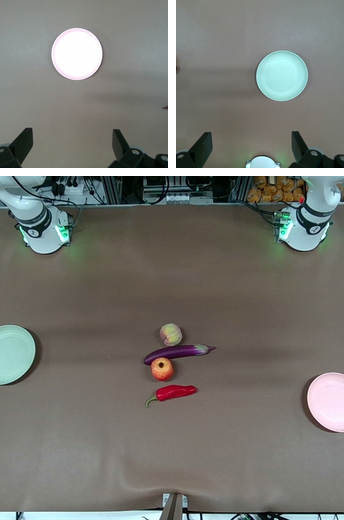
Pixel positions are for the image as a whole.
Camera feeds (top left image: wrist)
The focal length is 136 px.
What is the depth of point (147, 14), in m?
0.520
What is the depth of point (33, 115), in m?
0.605
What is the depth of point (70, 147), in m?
0.629
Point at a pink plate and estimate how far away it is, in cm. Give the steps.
Location: (77, 53)
Edge pixels: (51, 54), (102, 54)
Size in pixels = 102 - 51 = 51 px
Actual size ≈ 20.2 cm
Depth = focal length · actual size / size in pixels = 136 · 20.2 / 51 = 53.9 cm
